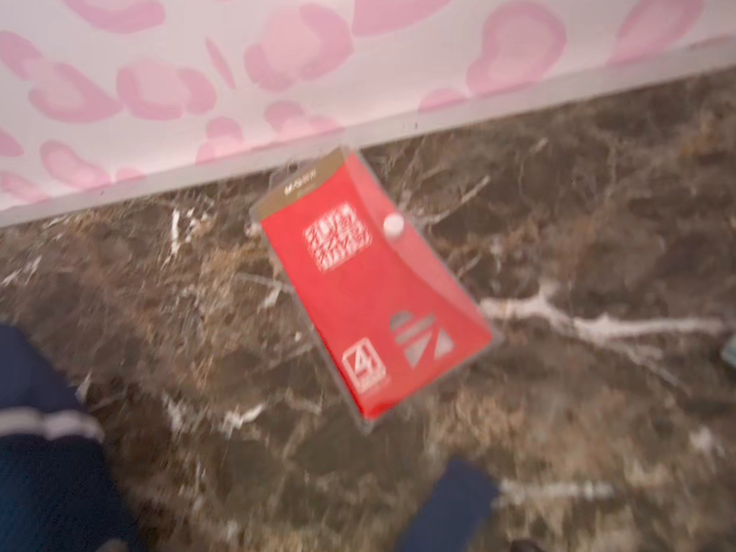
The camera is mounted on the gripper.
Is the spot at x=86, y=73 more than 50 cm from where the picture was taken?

no

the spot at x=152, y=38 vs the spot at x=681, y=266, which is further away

the spot at x=152, y=38

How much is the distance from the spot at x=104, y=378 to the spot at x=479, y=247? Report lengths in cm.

approx. 26.3 cm

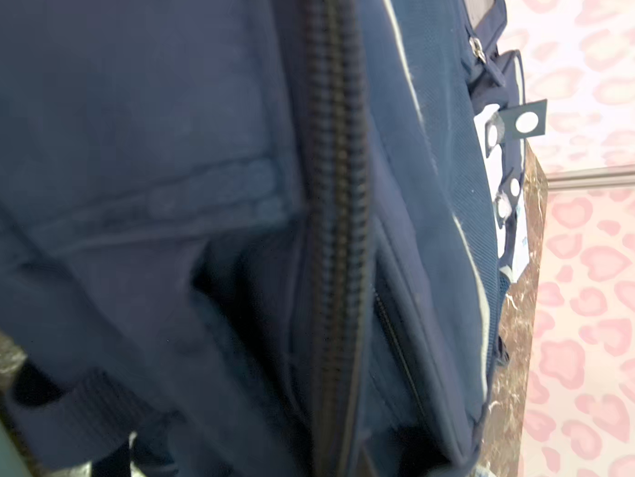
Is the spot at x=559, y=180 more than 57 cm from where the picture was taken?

yes

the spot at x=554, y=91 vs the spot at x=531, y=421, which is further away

the spot at x=531, y=421

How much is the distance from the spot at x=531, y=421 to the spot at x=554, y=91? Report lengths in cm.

approx. 61.4 cm

